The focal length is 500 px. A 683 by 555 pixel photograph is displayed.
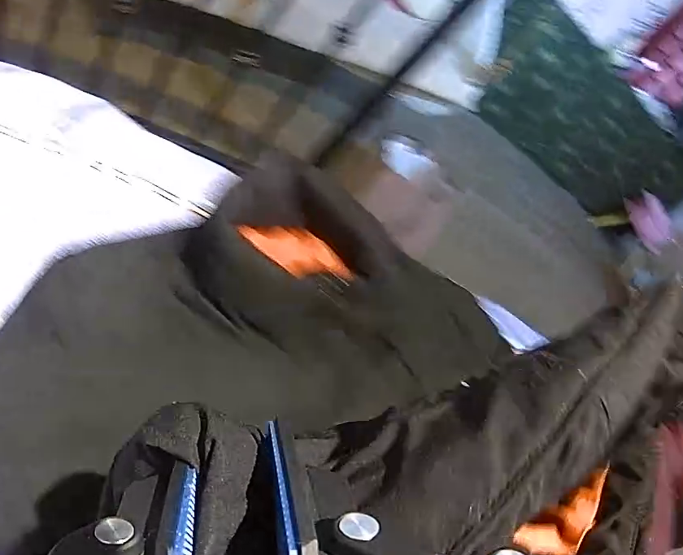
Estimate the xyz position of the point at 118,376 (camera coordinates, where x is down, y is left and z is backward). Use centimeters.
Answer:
(5.6, 12.4, -25.6)

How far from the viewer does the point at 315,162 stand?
1.027m

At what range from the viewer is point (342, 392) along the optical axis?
0.365 m

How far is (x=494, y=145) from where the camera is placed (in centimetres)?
237.6

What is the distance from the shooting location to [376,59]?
4.305ft

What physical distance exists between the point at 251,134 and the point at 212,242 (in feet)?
3.421

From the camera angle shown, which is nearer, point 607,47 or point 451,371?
point 451,371

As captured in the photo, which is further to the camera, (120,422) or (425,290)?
(425,290)

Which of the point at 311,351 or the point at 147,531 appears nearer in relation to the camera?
the point at 147,531

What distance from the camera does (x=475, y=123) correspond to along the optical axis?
2.371 metres

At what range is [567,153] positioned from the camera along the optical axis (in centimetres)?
260.6

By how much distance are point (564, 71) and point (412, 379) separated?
2413 mm

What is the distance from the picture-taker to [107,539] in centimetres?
6.7

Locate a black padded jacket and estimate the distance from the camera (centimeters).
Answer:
(240, 344), 34.0 centimeters

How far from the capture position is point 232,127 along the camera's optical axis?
1269 millimetres

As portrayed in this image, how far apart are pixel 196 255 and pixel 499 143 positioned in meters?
2.402

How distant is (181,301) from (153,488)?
9.48 inches

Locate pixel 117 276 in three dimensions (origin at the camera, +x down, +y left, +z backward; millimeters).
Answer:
(-1, 132, -274)
